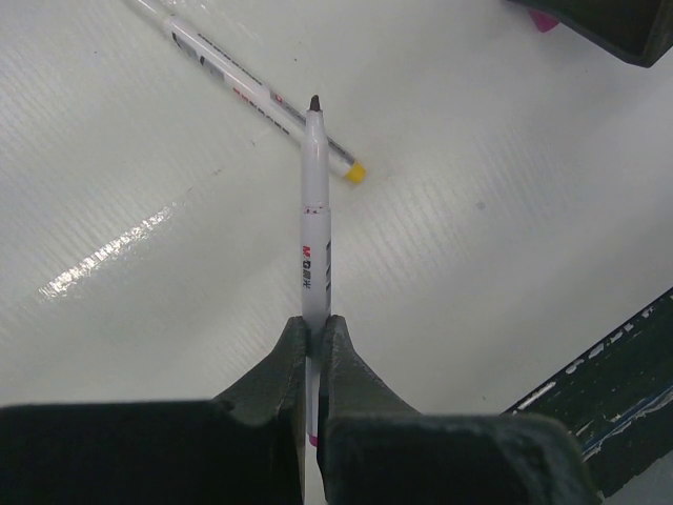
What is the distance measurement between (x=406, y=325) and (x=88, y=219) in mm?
161

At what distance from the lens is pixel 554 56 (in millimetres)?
205

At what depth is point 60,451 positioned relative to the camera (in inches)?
1.24

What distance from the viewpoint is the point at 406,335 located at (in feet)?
0.735

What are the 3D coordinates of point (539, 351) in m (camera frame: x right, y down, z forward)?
(0.121, 0.059, 0.249)

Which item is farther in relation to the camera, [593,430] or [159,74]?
[593,430]

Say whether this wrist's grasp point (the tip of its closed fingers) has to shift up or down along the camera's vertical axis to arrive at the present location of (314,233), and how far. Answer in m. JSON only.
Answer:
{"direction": "up", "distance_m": 0.032}

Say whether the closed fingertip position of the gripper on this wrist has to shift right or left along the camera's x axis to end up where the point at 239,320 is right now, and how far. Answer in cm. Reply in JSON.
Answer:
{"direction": "left", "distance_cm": 4.2}

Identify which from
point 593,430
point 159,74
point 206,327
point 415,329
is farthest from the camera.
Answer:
point 593,430

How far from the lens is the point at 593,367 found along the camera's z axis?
260 millimetres

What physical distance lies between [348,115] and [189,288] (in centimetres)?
11.0

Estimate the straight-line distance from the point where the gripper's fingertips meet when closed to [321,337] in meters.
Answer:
0.023

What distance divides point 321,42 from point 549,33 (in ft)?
0.380

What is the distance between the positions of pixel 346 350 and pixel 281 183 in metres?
0.104

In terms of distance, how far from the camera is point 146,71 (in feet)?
0.547

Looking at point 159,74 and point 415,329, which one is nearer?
point 159,74

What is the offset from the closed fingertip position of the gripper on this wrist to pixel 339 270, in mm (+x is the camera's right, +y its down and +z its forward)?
(7, -17, 58)

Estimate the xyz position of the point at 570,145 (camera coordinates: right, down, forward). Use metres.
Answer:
(0.124, -0.060, 0.220)

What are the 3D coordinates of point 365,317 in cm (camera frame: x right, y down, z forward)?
(1.2, 3.2, 21.6)

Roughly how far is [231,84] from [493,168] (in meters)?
0.135

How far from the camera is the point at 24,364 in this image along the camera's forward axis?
18.3cm

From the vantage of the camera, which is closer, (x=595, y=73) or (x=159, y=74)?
(x=159, y=74)

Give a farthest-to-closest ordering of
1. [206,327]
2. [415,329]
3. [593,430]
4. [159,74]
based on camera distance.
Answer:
1. [593,430]
2. [415,329]
3. [206,327]
4. [159,74]

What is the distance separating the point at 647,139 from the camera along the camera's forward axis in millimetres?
230

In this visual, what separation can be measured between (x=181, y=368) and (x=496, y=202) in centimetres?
18.3

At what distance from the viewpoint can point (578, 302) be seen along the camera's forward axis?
0.247 metres

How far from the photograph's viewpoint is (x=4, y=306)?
0.175m
